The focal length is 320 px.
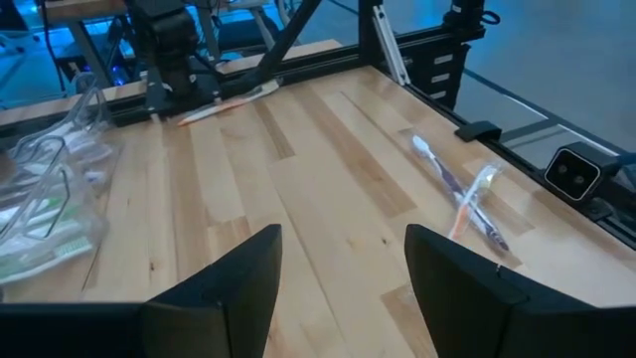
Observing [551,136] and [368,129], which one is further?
[551,136]

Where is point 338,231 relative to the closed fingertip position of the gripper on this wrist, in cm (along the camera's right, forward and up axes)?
(0.9, 22.8, -3.2)

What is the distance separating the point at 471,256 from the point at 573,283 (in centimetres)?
27.2

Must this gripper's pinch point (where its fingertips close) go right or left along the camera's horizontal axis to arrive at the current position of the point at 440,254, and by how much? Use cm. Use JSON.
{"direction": "right", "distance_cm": 2.1}

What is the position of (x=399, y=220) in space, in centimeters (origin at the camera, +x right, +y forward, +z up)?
(8.5, 34.1, -4.1)

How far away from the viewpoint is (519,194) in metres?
0.355

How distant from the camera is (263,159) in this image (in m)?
0.441

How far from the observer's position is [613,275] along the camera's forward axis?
10.87 inches

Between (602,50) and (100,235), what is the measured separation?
3517 millimetres

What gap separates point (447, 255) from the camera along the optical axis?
0.081 meters

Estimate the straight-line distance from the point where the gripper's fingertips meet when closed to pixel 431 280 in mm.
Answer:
31

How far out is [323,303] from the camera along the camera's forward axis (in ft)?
0.915

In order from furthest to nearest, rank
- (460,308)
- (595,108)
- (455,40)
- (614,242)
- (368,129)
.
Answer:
(595,108)
(455,40)
(368,129)
(614,242)
(460,308)

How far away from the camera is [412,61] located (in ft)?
2.214

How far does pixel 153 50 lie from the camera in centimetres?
48.6

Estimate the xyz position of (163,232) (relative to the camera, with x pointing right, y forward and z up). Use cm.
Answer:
(-17.4, 35.6, -5.6)

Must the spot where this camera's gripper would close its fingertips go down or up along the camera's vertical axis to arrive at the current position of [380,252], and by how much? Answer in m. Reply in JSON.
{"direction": "down", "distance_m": 0.049}

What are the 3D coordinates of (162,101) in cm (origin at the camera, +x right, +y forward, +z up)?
(-26.8, 54.4, 13.6)

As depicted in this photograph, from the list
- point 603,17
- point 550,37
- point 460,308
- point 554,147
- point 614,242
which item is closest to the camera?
point 460,308

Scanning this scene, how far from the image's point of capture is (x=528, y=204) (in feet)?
1.126

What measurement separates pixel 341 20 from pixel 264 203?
3529mm

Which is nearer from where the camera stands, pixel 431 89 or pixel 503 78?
pixel 431 89

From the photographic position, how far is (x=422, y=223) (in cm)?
33.6

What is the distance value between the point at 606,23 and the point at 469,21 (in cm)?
345.8

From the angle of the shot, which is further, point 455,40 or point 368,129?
point 455,40

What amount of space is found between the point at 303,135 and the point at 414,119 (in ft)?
0.553

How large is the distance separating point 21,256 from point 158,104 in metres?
0.307
